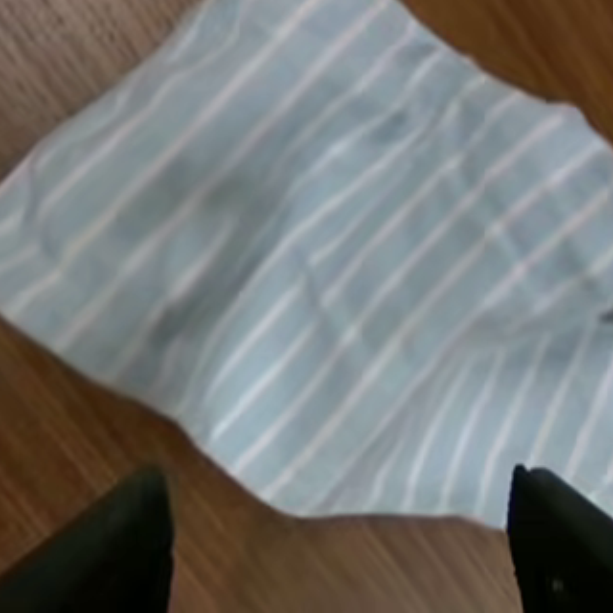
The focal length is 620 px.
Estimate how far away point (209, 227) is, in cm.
12.9
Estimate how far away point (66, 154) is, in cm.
12.1
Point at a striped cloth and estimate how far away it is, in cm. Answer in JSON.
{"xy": [330, 242], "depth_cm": 14.6}
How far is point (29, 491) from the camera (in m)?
0.154
